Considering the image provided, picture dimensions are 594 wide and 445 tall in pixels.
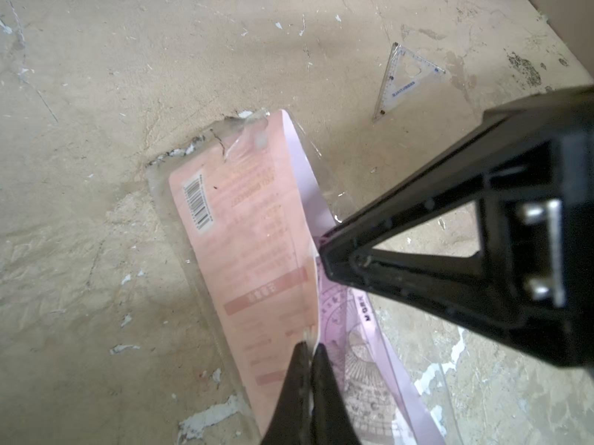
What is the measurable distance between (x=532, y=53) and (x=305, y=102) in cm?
38.7

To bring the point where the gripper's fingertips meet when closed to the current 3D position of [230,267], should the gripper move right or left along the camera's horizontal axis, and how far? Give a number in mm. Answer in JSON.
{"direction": "left", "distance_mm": 40}

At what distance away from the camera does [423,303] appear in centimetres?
8.5

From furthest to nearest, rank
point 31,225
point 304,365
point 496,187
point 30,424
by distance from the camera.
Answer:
point 31,225, point 30,424, point 304,365, point 496,187

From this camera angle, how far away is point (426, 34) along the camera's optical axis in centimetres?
29.0

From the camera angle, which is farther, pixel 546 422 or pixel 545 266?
pixel 546 422

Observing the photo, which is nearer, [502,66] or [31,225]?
[31,225]

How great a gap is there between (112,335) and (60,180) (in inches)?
3.51

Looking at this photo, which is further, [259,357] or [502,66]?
[502,66]

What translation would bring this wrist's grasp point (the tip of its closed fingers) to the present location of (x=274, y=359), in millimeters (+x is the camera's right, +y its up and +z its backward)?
(-16, -12, -25)

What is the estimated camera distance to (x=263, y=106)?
0.200 metres

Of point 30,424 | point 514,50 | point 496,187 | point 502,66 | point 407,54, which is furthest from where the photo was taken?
point 514,50

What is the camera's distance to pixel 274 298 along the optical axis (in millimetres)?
119

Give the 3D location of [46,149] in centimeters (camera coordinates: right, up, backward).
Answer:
(-14.6, 4.0, -15.5)

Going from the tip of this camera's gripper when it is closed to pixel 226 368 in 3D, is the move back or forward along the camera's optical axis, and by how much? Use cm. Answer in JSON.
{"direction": "forward", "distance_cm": 4.3}

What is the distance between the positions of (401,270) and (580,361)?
52 mm

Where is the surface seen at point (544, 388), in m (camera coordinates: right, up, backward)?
(0.183, -0.115, -0.174)

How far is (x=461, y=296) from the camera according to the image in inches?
3.24

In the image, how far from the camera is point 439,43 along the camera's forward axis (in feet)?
0.952

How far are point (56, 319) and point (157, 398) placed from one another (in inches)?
2.40

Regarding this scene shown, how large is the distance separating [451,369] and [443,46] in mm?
328

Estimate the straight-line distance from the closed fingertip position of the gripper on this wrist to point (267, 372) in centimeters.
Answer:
4.0

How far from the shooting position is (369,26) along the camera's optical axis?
0.268 metres

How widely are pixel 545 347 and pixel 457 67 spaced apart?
0.322 metres

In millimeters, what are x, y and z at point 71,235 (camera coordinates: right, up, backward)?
(-122, -7, -144)

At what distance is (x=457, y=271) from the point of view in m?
0.093

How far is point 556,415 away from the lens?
16.9 centimetres
